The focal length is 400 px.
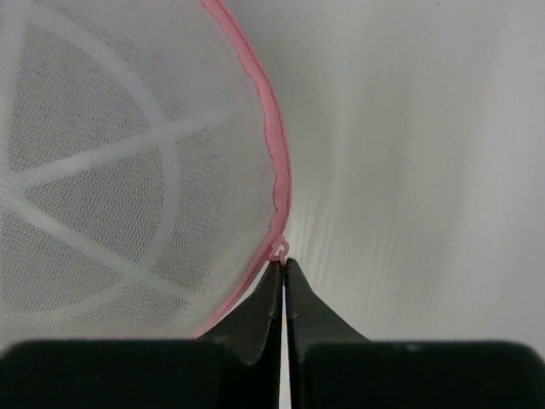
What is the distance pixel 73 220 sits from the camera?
0.714 ft

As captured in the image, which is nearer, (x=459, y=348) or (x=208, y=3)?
(x=459, y=348)

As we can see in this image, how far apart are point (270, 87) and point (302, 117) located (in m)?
0.024

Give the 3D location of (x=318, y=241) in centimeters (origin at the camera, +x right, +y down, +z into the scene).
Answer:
(2.7, 2.1, 22.9)

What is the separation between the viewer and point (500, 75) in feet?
0.752

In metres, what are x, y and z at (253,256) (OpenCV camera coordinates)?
(-0.011, 0.030, 0.230)

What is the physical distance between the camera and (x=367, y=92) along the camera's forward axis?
0.225 m

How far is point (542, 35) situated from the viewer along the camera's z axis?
0.752 ft

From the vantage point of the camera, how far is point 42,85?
0.211 m

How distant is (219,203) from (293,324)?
0.476ft

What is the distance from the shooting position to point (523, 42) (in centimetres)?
22.9

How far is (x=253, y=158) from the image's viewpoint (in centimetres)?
22.6

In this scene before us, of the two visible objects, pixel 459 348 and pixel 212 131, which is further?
pixel 212 131

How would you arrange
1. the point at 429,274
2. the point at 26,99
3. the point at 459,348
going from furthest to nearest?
the point at 429,274, the point at 26,99, the point at 459,348

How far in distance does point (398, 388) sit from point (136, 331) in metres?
0.218

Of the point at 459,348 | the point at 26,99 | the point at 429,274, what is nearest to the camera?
the point at 459,348

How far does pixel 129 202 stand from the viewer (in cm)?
22.0

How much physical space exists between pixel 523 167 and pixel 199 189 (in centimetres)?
19.2

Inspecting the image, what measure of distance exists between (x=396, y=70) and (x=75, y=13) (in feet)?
0.570

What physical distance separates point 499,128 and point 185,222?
0.191 meters

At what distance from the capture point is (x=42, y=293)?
0.717 feet

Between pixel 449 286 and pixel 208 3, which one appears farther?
pixel 449 286

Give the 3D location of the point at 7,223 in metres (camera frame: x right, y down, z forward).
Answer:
(-0.139, 0.010, 0.213)
